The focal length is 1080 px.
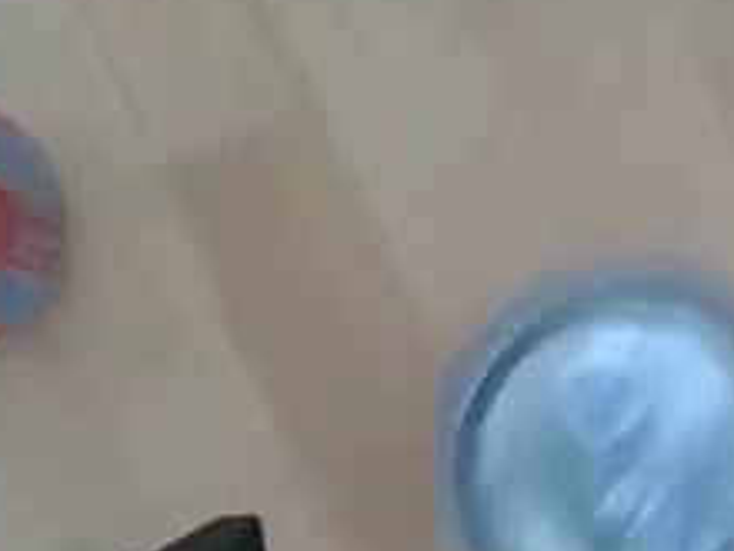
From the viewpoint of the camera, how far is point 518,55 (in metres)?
0.288

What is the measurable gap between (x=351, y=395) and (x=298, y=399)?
14mm

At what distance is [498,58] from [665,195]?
0.185ft

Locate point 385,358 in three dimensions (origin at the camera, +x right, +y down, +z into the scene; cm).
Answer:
(0.6, 2.2, 28.9)

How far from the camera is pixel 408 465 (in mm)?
285

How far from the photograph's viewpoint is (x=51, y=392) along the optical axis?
30.9 centimetres

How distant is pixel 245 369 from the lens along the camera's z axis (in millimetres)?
297

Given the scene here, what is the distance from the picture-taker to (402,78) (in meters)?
0.294

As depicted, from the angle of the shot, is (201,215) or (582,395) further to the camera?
(201,215)

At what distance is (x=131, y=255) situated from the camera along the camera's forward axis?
30.6cm

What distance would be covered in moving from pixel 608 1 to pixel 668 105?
3.1cm

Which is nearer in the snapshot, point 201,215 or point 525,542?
point 525,542

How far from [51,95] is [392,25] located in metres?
0.094

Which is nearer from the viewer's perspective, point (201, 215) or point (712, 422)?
point (712, 422)

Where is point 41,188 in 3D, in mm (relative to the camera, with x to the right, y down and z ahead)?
(-78, -20, 288)

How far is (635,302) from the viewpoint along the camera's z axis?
27.5 cm

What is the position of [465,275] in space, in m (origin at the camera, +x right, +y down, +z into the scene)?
(0.026, 0.000, 0.286)

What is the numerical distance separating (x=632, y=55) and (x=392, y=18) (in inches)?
2.51

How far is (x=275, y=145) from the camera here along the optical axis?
0.985 feet

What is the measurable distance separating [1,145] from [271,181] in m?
0.065

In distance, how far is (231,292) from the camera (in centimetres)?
30.0
